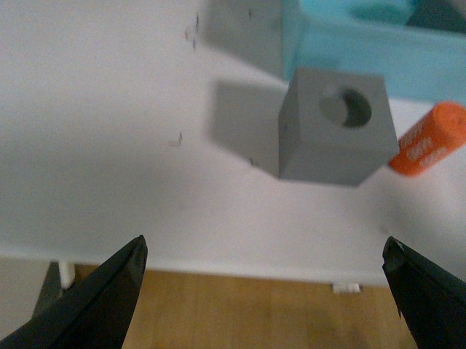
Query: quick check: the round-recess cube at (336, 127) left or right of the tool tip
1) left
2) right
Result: 2)
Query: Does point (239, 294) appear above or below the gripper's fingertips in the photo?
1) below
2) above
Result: 1)
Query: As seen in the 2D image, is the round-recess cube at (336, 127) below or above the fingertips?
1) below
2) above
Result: 2)
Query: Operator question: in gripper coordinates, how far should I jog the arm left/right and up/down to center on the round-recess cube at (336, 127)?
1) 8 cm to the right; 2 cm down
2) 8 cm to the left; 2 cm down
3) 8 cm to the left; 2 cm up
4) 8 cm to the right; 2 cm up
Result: 1)
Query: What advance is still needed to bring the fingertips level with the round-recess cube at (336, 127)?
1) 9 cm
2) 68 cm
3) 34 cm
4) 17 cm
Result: 4)
